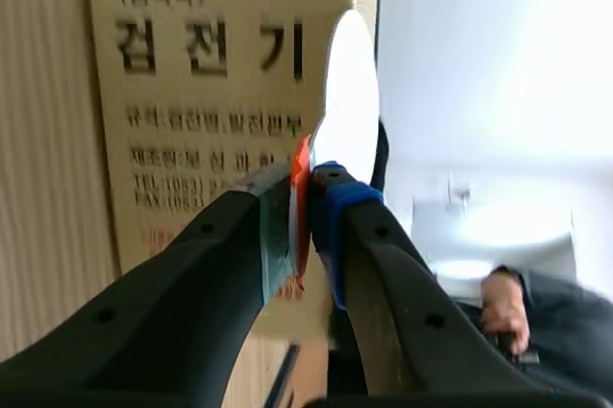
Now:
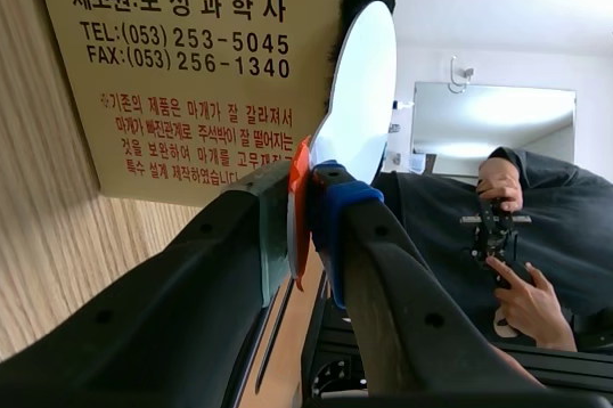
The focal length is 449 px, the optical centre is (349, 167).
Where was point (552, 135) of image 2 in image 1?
[551, 257]
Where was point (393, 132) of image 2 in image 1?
hidden
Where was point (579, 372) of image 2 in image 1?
out of view
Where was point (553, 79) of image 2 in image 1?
[547, 200]
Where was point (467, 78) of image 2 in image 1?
[464, 199]
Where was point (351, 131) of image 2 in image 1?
hidden
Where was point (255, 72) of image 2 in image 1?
hidden
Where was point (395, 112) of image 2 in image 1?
hidden
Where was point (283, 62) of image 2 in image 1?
hidden
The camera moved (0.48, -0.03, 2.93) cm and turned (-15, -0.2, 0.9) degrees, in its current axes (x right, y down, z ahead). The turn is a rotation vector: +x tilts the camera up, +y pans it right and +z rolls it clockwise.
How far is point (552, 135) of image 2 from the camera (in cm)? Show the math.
Match in image 1: (551, 257)
Lens distortion: small
With the camera's turn undone = (551, 257) rotated by (15, 0.2, -0.9) degrees = (550, 135)
Disparity in x = 550 - 552 = -2 px, too small to triangulate
Estimated depth ≈ 276.0 cm
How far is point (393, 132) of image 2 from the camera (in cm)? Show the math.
Match in image 1: hidden, so can't triangulate
Estimated depth ≈ 273.3 cm
